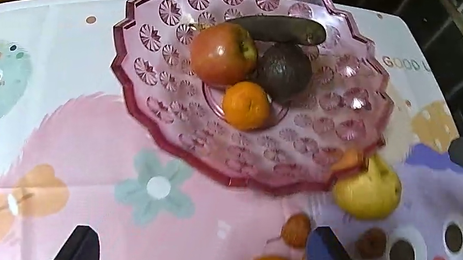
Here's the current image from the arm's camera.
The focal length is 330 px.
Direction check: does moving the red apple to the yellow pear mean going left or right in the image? right
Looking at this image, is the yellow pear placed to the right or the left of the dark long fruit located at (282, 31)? right
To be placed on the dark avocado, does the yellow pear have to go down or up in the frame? up
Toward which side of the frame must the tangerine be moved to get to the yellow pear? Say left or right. right
